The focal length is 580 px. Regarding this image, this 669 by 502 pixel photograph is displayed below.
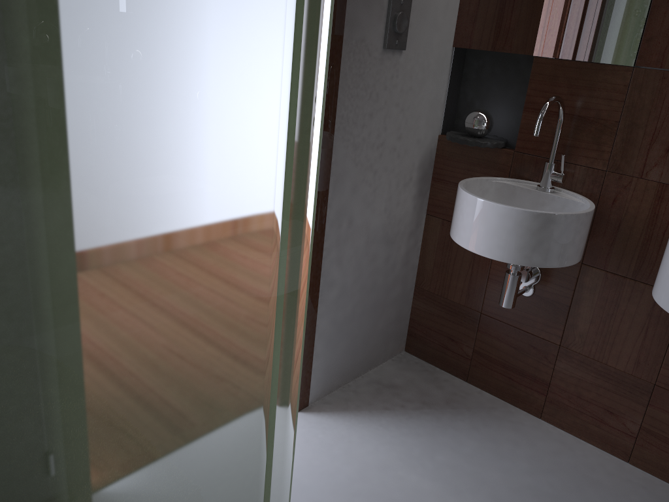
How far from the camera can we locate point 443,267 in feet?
7.64

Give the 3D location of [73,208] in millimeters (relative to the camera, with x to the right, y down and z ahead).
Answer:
(-201, -33, 446)

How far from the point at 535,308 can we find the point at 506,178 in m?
0.49

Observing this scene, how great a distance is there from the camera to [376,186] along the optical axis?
2021mm

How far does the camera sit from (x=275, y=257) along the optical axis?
2.08ft

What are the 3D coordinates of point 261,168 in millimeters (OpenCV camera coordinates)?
(-73, -82, 578)

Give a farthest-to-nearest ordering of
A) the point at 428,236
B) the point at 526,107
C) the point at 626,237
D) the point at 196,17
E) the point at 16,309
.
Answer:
the point at 428,236 > the point at 526,107 > the point at 626,237 > the point at 196,17 > the point at 16,309

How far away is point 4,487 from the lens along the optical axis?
1.56 ft

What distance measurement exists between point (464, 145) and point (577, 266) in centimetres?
59

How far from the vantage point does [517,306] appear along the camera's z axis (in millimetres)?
2143

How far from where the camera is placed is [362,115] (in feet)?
6.05

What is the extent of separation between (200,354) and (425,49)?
1670 millimetres

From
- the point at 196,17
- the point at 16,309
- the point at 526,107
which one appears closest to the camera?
the point at 16,309

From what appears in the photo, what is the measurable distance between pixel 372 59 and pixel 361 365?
1.17 meters

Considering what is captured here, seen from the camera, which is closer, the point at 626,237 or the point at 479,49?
the point at 626,237

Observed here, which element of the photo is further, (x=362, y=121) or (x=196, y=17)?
(x=362, y=121)

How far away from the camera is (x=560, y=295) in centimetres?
202

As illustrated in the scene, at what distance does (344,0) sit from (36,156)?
1.39m

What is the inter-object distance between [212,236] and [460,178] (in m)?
1.76

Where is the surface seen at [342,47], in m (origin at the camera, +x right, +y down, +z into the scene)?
(0.02, -0.59, 1.68)

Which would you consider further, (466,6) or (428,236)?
(428,236)

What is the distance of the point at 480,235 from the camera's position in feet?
5.65

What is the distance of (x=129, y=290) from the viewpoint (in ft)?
1.66
